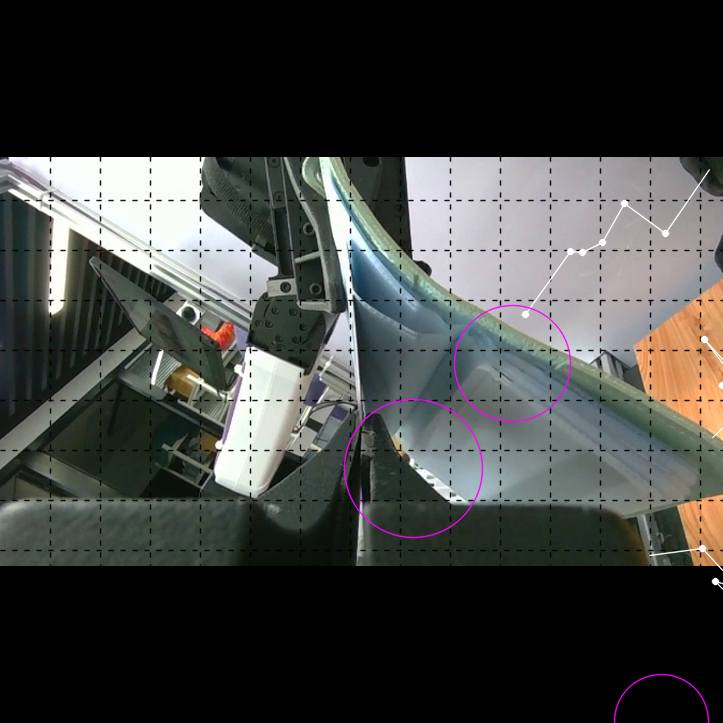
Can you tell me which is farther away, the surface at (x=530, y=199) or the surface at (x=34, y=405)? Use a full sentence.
Checking the surface at (x=530, y=199) against the surface at (x=34, y=405), the farther from the camera turns out to be the surface at (x=34, y=405).
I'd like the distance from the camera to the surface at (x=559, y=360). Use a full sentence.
The distance from the camera to the surface at (x=559, y=360) is 11.3 centimetres.
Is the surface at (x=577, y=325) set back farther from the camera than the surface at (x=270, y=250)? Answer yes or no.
yes
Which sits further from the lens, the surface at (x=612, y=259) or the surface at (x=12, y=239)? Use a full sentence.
In this photo, of the surface at (x=12, y=239) and the surface at (x=612, y=259), the more distant one is the surface at (x=12, y=239).
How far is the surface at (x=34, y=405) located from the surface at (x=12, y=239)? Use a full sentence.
The segment joining the surface at (x=34, y=405) and the surface at (x=12, y=239) has a length of 153.2 centimetres.
